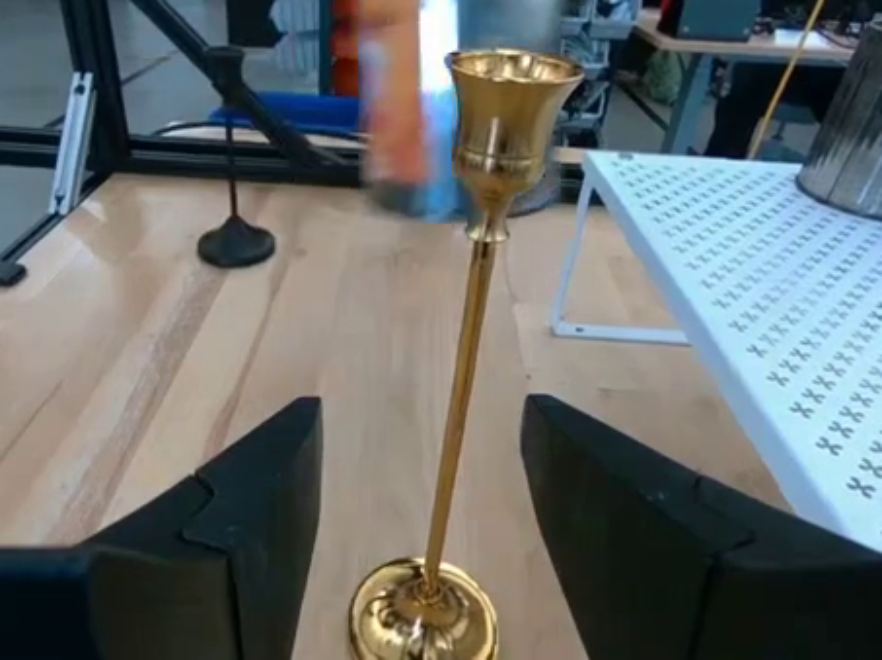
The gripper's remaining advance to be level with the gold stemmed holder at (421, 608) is 0.11 m.
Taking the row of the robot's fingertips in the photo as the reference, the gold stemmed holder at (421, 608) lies below it.
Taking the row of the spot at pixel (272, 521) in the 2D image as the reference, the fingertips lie above it.
